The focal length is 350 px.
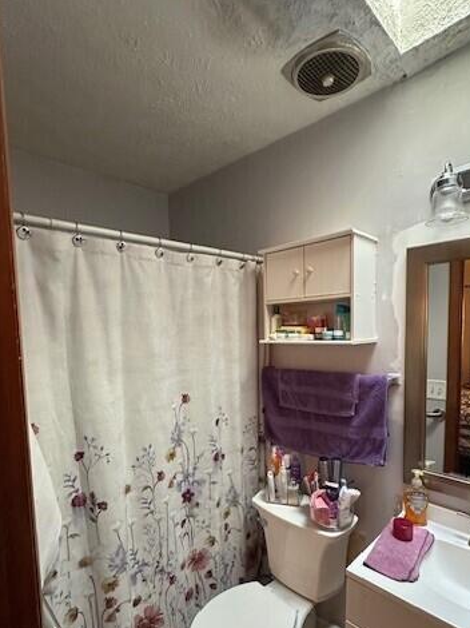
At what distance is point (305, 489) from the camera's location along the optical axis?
1.45m

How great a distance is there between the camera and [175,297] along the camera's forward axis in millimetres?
1459

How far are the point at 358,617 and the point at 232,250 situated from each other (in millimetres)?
1641

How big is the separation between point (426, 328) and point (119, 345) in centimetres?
110

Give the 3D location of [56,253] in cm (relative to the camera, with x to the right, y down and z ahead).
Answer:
(-56, -18, 118)

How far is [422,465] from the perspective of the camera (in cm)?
120

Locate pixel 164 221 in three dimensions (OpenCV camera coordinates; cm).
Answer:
(-43, -56, 236)

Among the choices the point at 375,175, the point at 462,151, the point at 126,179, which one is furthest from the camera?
the point at 126,179

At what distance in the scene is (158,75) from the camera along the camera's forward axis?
135 centimetres

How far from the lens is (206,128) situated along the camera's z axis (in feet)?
5.43

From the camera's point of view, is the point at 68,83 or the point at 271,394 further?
the point at 271,394

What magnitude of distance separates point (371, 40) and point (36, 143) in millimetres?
1438

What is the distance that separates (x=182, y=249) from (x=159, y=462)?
0.85 m

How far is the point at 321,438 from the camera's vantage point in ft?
4.79

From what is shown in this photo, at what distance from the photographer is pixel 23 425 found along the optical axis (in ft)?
1.41

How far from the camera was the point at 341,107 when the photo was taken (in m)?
1.52

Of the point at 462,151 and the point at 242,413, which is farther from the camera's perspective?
the point at 242,413

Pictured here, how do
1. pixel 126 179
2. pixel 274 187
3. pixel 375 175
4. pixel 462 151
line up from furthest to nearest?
pixel 126 179 > pixel 274 187 > pixel 375 175 > pixel 462 151

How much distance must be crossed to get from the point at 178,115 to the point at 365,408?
1393 mm

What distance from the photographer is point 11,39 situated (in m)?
1.21

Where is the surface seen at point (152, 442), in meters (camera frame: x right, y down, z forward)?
(-0.31, 0.50, 1.32)

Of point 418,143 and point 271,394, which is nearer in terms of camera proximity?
point 418,143

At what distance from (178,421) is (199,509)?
418mm
